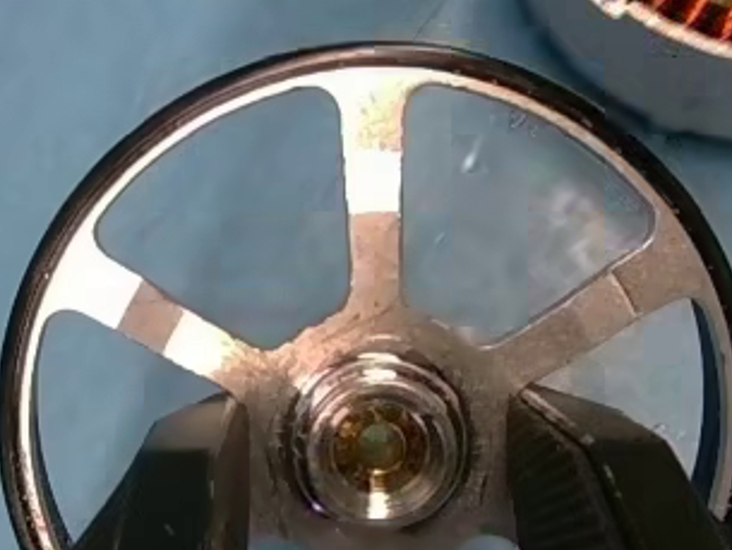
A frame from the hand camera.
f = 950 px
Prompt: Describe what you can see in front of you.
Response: A metal spoked wheel with a dark rim sits between two black gripper fingers over a blue surface, with part of a round object containing copper-coloured parts in the top right corner.

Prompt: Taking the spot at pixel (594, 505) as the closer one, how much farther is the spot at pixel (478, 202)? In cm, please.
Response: 12.8 cm.

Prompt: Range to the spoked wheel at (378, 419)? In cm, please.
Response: 10.0 cm.

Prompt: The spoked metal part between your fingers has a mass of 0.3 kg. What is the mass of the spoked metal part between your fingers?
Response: 0.3 kg

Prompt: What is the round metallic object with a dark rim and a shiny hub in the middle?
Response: A spoked wheel.

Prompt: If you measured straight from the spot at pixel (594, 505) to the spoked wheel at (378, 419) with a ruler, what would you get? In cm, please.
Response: 3.0 cm.

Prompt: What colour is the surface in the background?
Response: The surface is blue.

